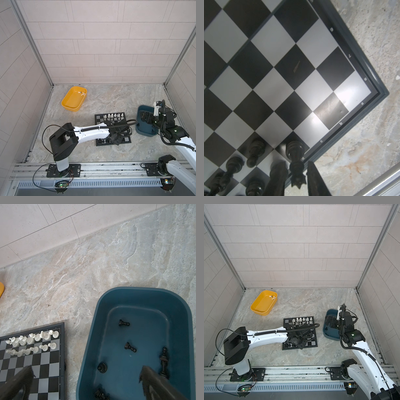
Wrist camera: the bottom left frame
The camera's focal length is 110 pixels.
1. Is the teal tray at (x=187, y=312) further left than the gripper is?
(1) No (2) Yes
1
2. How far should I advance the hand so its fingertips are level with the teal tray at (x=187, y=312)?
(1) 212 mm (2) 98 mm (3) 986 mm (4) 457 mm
2
